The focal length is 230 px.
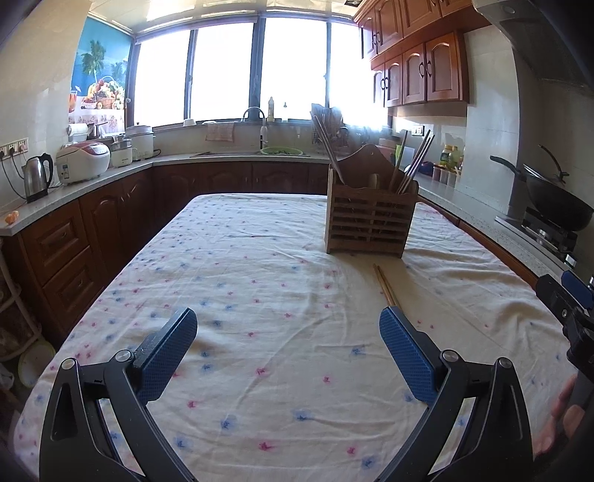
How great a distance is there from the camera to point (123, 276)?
27.9cm

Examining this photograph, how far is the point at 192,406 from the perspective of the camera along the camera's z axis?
13.7 cm

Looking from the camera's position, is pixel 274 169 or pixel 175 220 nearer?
pixel 175 220

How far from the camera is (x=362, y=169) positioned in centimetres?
37.3

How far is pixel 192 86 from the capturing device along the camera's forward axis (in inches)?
66.64

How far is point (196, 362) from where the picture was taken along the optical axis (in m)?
0.179

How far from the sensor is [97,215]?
0.828 metres

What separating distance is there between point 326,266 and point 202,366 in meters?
0.226

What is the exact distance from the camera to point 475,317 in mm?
223

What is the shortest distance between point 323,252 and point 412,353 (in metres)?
0.312

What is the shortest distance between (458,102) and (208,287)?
1.286 m

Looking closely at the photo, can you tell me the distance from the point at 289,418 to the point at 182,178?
60.06 inches

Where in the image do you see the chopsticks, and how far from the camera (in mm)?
[384,283], 299 mm

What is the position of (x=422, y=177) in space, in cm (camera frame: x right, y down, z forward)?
(77.3, -37.7, 109.5)

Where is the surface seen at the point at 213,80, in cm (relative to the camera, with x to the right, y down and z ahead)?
(-68.6, -154.5, 168.6)

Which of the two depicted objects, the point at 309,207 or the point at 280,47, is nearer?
the point at 309,207

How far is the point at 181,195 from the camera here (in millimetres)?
1426

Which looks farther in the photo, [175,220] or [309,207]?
[309,207]
